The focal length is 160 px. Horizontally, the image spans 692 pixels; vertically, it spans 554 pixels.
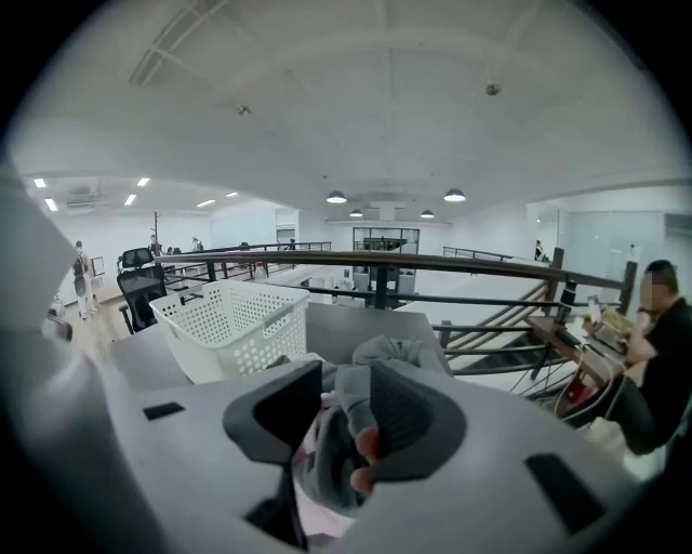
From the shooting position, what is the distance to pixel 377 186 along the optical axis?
4.902 metres

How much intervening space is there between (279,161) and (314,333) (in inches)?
161.98

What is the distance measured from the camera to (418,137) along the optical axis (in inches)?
104.63

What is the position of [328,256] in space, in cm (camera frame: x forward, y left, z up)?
(89.0, 10.4, 12.7)

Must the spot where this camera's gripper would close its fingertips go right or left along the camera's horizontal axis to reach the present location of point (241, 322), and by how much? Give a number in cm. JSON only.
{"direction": "left", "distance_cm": 34.9}

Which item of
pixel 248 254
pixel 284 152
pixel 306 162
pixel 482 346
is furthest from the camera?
pixel 306 162

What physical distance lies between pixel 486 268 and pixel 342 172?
15.612ft

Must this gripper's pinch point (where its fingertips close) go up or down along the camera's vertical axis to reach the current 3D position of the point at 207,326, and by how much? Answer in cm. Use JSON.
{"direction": "down", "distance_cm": 9.1}

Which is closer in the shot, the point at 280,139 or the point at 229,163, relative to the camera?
the point at 229,163

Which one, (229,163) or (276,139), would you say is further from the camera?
(276,139)

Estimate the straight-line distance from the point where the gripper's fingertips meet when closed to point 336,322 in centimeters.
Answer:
58.1

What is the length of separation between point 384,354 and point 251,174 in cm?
384.0

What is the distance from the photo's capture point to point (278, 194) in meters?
3.612

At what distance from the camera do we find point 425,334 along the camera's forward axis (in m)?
0.575

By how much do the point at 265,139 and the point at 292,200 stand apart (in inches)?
72.21

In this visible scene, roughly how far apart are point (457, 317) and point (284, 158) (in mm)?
4803

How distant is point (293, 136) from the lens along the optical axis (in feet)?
9.041

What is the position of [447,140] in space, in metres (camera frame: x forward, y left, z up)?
(2.467, -2.081, 2.917)

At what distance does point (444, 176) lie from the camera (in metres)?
3.675

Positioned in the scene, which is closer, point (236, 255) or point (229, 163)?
point (236, 255)

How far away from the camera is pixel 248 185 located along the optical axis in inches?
107.57

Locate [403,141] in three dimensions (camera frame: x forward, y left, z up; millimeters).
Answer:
(2856, -1248, 3058)

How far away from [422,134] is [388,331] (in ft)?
13.119

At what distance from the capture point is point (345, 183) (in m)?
4.826

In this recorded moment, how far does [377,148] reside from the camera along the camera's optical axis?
3227 millimetres

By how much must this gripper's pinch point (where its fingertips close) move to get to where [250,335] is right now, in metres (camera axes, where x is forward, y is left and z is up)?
(0.107, 0.135, -0.029)

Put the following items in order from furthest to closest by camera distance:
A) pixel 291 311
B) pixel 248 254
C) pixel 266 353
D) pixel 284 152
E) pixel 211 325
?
pixel 284 152
pixel 248 254
pixel 211 325
pixel 291 311
pixel 266 353
